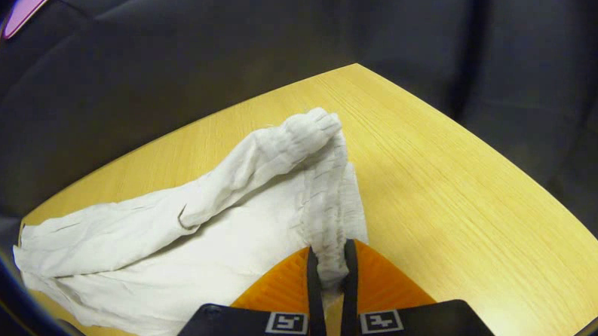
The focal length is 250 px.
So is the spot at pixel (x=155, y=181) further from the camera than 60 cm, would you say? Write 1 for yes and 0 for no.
0
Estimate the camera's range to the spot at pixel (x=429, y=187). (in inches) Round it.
7
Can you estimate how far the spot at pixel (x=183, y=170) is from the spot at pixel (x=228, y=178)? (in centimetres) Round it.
14
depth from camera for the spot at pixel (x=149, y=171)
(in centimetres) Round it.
29
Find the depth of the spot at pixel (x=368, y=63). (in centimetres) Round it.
37
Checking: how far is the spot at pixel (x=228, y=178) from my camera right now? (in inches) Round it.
7
